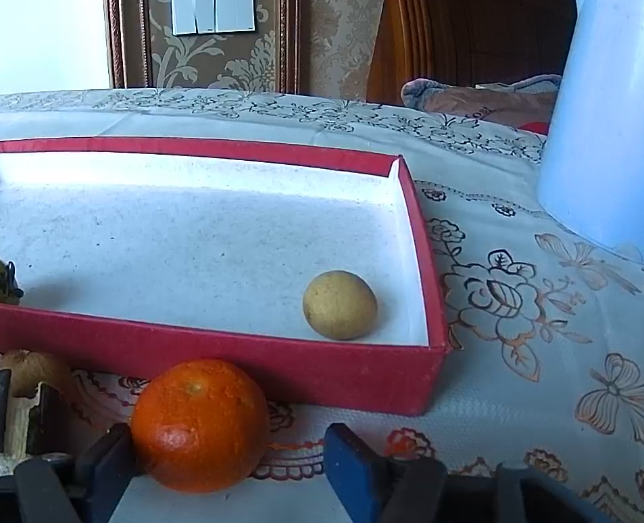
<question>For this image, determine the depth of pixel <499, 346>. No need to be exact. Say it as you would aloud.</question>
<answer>twenty-two centimetres</answer>
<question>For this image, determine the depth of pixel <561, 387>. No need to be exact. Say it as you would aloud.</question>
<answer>twenty centimetres</answer>
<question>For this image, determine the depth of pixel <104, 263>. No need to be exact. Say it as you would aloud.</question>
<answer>twenty-five centimetres</answer>
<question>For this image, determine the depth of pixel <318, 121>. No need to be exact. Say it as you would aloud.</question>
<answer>fifty-two centimetres</answer>
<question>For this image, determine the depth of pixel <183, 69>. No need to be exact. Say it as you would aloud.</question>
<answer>ninety-four centimetres</answer>
